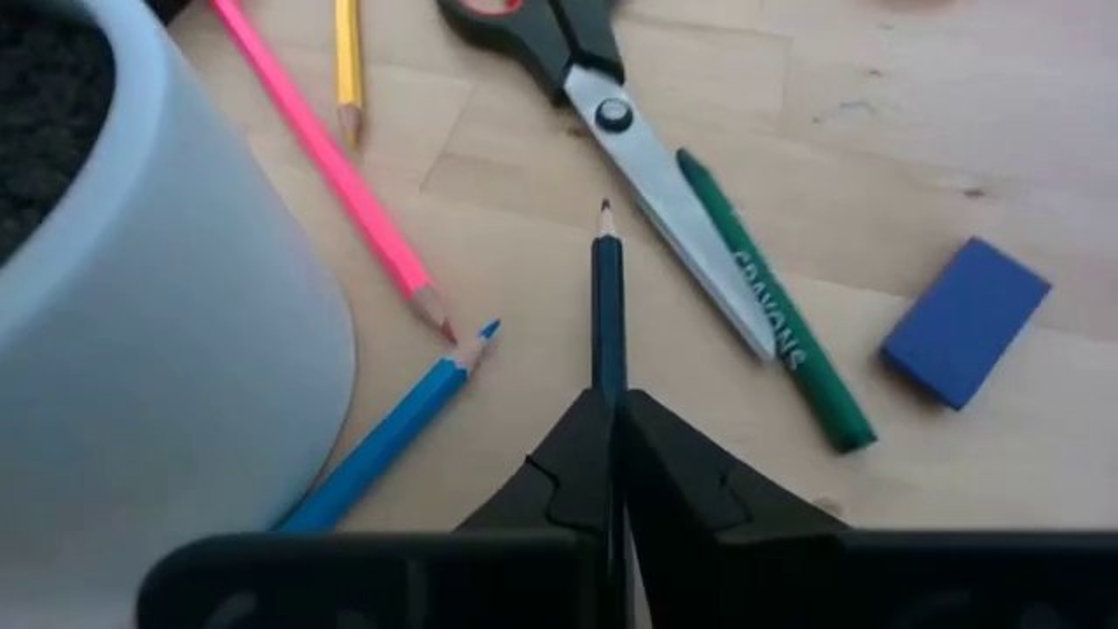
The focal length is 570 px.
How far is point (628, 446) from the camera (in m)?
0.095
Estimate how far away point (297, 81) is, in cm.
18.1
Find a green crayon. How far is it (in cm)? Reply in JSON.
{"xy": [779, 324], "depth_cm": 13.1}
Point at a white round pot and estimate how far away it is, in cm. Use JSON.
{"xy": [142, 315], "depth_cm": 6.9}
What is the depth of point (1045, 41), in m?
0.177
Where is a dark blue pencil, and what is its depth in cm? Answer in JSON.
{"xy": [608, 299], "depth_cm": 13.2}
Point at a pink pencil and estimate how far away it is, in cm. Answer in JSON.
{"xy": [332, 158], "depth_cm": 16.0}
